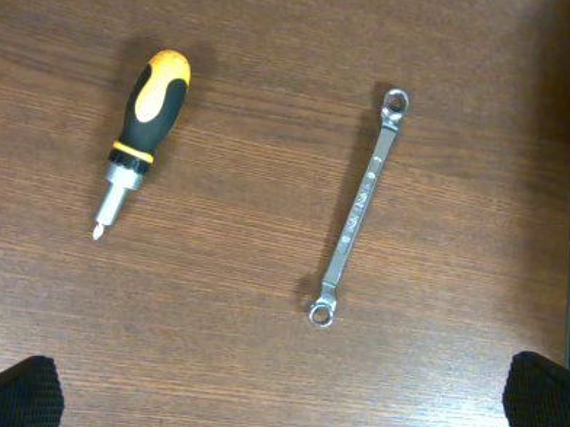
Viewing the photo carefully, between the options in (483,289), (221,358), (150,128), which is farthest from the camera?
(483,289)

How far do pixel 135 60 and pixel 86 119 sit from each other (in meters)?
0.049

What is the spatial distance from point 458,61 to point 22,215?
307mm

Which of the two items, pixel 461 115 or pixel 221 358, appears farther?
pixel 461 115

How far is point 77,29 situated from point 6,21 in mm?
42

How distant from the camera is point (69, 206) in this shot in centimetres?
28.8

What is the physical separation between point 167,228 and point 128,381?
97 millimetres

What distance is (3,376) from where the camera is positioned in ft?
0.265

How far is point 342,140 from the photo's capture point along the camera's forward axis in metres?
0.318

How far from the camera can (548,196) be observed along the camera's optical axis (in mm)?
342

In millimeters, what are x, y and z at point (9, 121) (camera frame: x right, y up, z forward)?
(-167, 56, 285)

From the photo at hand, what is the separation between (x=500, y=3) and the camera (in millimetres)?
342

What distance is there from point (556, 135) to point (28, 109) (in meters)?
0.361

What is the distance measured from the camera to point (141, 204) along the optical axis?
0.969ft

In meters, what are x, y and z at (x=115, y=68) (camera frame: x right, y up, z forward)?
(-0.106, 0.091, 0.296)

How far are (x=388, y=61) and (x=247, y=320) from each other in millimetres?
200

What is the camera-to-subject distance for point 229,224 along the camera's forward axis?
303 millimetres

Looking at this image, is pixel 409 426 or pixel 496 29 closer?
pixel 409 426

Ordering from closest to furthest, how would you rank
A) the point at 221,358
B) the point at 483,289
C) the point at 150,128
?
the point at 150,128 → the point at 221,358 → the point at 483,289

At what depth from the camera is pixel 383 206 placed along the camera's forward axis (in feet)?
1.052

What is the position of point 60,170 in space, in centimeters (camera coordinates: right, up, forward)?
(-13.7, 2.6, 28.8)

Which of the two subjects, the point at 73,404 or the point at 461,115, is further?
the point at 461,115

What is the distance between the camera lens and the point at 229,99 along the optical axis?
307 mm
